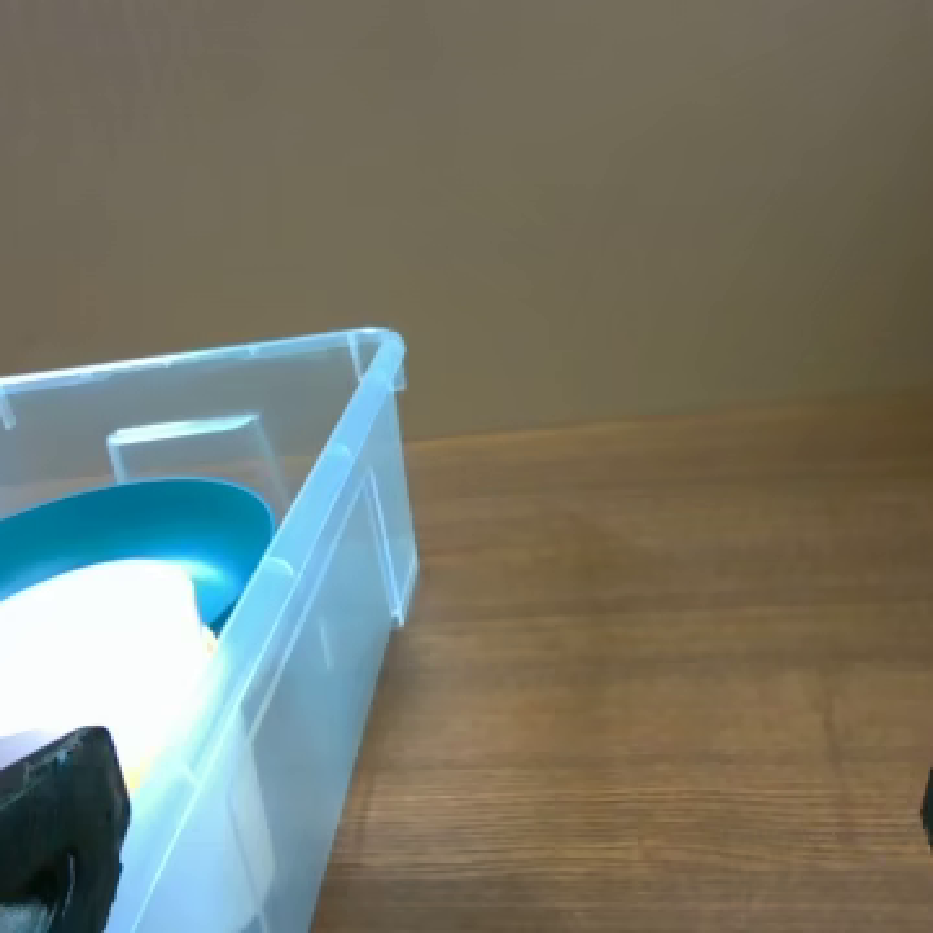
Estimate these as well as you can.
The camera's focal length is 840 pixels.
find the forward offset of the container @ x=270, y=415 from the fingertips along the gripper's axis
The remaining forward travel before the fingers are even with the container @ x=270, y=415 is 14.5 inches.
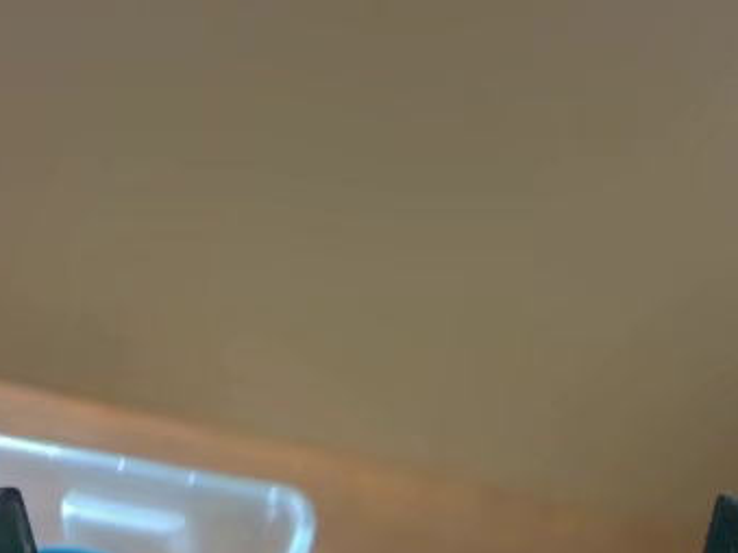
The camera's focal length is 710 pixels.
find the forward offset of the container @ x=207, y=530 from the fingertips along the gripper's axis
The remaining forward travel before the fingers are even with the container @ x=207, y=530 is 11.7 inches.
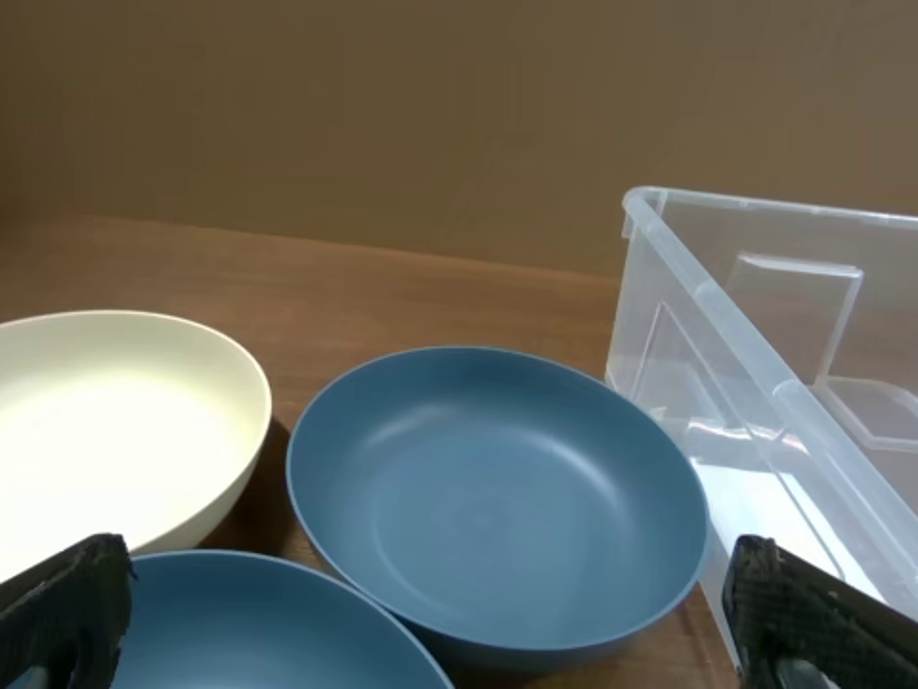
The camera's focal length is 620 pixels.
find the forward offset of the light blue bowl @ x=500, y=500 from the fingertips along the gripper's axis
The remaining forward travel before the fingers are even with the light blue bowl @ x=500, y=500 is 7.8 inches.
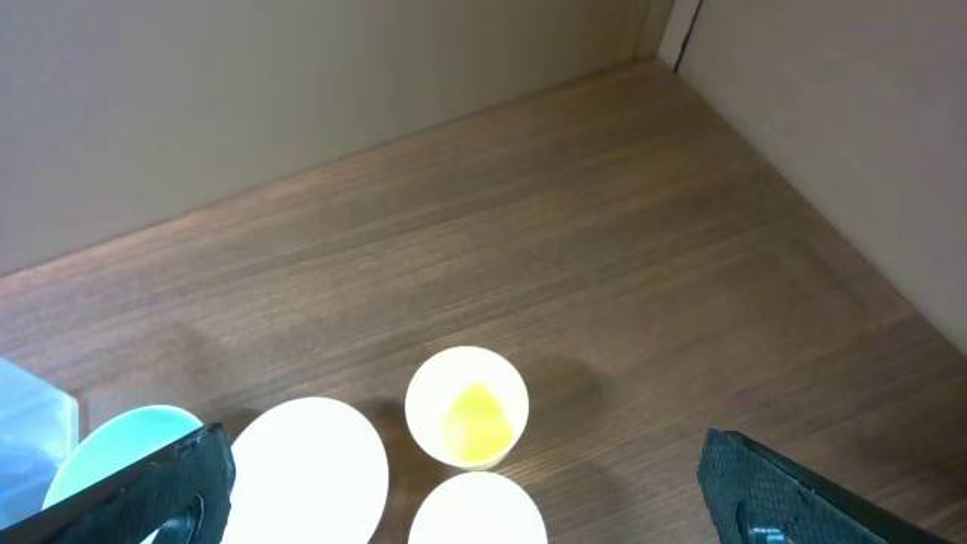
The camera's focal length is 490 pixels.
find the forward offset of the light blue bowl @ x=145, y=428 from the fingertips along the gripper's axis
The remaining forward travel before the fingers are even with the light blue bowl @ x=145, y=428 is 8.2 inches.
